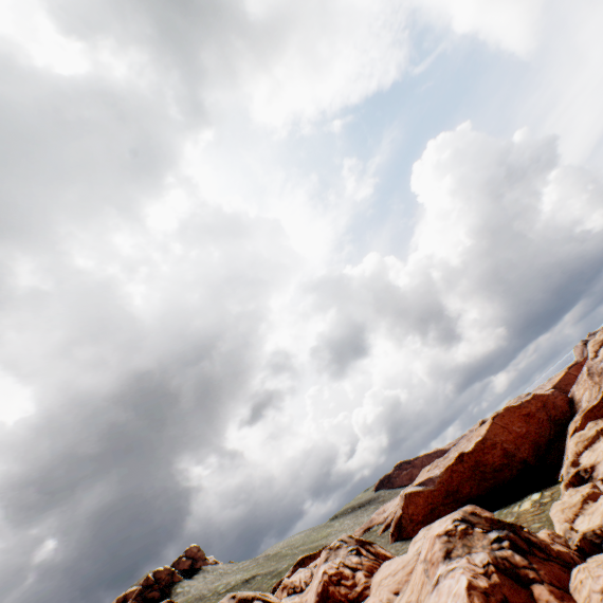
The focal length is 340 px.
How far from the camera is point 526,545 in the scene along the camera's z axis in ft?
73.5

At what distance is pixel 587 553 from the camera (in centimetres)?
2403

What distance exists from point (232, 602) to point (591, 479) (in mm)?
40379

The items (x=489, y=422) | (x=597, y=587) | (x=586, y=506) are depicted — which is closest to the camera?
(x=597, y=587)

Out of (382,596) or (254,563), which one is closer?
(382,596)

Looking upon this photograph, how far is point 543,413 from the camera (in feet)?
200

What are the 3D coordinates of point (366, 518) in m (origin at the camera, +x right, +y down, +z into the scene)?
(14.94, 49.77, 77.06)

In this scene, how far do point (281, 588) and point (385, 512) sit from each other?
109ft

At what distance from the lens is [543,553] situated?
22.2 metres

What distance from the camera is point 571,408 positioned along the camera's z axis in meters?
62.1

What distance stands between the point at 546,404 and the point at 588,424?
23.4 m

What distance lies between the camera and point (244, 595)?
3794 centimetres

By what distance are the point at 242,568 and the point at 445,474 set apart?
55.0 metres

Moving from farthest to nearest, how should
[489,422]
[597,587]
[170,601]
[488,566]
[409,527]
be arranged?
[170,601] → [489,422] → [409,527] → [488,566] → [597,587]

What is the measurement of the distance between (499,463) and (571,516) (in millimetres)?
27182

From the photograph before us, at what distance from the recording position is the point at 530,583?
759 inches

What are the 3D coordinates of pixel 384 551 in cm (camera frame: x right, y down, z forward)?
(1090, 3277, 4408)

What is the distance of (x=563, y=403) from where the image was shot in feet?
208

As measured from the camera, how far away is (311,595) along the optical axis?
3859 centimetres

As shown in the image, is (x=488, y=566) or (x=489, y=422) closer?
(x=488, y=566)

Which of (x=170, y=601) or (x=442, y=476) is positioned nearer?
(x=442, y=476)

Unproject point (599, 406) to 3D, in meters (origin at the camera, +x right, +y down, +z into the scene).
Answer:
(37.71, 13.38, 42.71)

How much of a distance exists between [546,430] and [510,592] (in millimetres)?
50903
